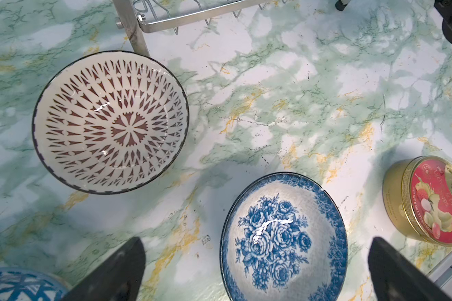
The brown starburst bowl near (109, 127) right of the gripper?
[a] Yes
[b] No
b
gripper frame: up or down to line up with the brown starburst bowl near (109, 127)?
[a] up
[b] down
b
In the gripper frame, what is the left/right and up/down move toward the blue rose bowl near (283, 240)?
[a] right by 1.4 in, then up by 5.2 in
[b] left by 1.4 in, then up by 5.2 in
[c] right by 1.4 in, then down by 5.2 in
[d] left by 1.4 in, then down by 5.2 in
c
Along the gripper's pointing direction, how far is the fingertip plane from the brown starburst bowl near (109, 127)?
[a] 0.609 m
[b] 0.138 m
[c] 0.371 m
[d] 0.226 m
b
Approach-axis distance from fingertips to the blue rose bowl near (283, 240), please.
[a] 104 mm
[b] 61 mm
a
